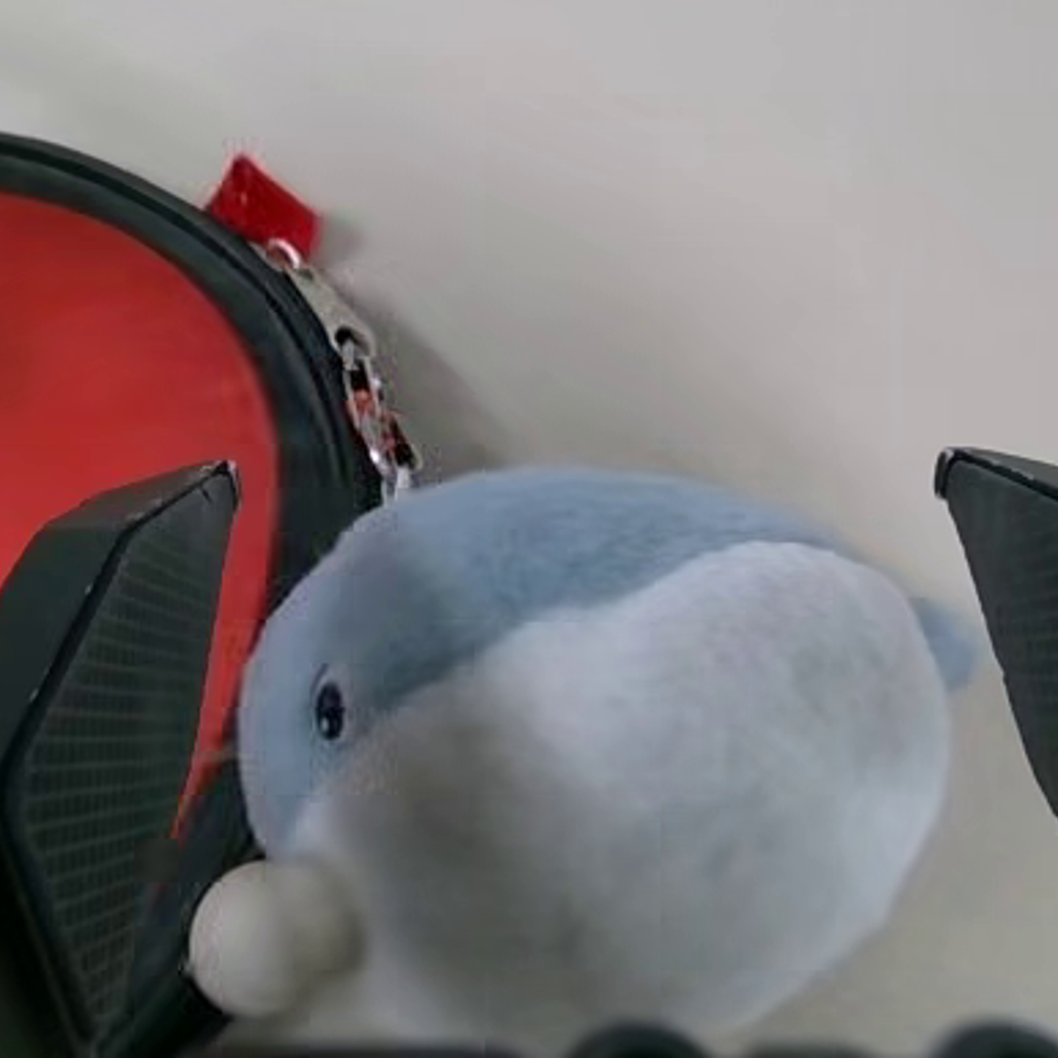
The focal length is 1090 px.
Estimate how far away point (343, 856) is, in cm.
10.9
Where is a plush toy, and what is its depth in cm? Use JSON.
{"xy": [590, 741], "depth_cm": 11.1}
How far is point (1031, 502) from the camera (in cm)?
9.0
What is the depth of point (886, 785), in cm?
11.3
